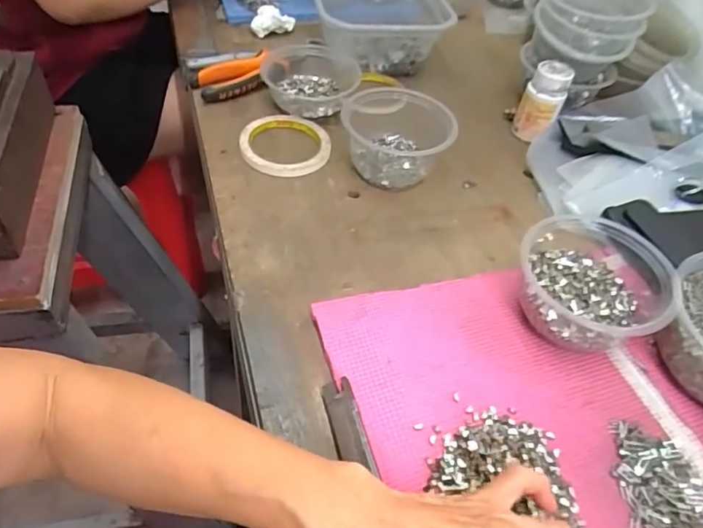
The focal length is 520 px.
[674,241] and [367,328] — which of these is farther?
[674,241]

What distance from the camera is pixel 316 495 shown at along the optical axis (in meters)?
0.265

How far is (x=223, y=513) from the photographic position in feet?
0.912

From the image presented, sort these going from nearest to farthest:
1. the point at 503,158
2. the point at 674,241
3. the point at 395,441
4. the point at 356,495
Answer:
the point at 356,495 < the point at 395,441 < the point at 674,241 < the point at 503,158

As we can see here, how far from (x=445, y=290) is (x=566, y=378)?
0.116 m

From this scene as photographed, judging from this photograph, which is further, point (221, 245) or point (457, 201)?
point (457, 201)

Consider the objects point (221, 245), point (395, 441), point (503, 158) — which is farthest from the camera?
point (503, 158)

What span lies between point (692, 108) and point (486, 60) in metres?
0.254

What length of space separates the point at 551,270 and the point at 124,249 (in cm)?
63.4

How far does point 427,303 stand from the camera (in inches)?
17.42

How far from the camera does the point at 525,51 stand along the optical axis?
666mm

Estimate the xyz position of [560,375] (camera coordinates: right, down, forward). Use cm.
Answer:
(16.2, 8.6, 41.0)

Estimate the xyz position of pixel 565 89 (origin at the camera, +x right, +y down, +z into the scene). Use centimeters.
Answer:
(23.4, -19.1, 58.1)

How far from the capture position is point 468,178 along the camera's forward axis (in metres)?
0.572

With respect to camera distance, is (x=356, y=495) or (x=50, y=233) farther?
(x=50, y=233)

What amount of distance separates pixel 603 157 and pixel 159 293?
732 mm

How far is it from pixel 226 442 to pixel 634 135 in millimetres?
537

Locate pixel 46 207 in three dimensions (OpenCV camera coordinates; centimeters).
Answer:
(-30.1, -5.6, 50.3)

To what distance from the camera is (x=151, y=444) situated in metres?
0.284

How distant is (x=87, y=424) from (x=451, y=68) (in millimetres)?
622

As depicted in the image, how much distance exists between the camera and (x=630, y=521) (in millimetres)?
344

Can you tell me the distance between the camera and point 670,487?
0.353 meters

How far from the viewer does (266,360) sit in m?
0.404
